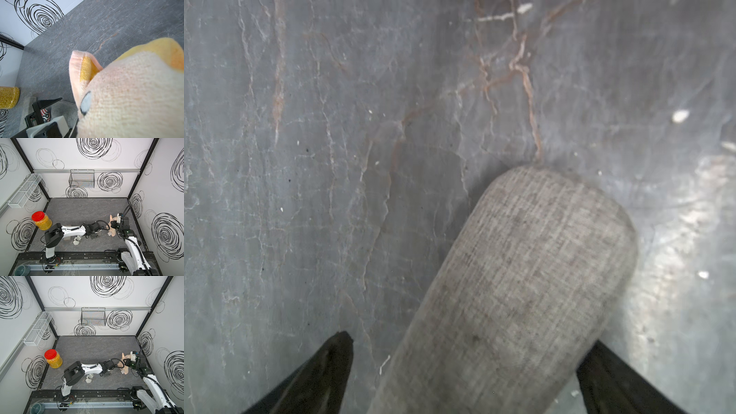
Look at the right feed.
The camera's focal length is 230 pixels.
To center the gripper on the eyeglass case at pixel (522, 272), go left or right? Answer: Right
